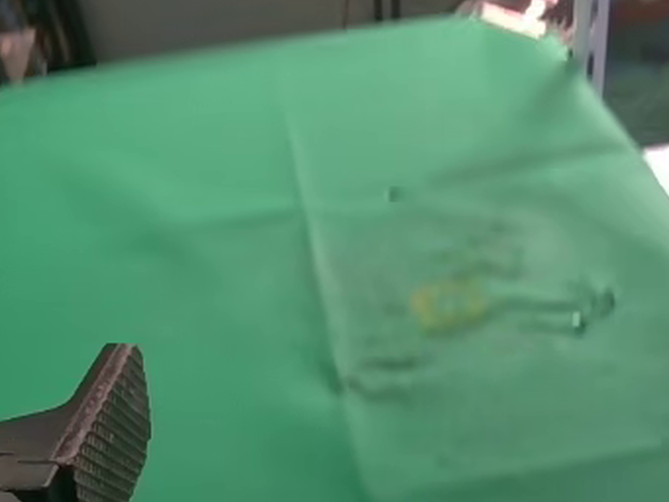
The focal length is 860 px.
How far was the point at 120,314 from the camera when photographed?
0.569m

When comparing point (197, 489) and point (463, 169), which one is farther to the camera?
point (463, 169)

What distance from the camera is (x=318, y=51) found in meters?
0.842

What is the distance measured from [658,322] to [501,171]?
188 mm

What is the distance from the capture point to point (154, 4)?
245.1 centimetres

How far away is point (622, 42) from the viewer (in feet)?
8.611

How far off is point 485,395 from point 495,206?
0.181 metres

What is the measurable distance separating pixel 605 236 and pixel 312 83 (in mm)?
327

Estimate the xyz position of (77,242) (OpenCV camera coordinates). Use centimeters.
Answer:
(-18.7, -0.5, 63.7)

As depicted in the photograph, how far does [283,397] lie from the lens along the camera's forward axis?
49.4cm

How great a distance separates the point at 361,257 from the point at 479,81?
25.7 cm

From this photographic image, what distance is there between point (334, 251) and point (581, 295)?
0.170 metres

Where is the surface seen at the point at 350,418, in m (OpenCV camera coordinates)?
(0.009, 0.095, 0.476)

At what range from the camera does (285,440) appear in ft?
1.538

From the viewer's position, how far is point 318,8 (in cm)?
251.9

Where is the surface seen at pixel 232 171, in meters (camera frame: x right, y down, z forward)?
(-0.080, -0.062, 0.689)

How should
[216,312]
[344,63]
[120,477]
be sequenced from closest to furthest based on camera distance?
[120,477] → [216,312] → [344,63]

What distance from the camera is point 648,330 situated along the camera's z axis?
507 millimetres

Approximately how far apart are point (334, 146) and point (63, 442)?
601 mm

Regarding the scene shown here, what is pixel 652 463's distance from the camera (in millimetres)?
429

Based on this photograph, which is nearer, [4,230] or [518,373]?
[518,373]

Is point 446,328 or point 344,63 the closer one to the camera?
point 446,328

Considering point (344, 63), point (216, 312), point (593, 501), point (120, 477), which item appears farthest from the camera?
point (344, 63)
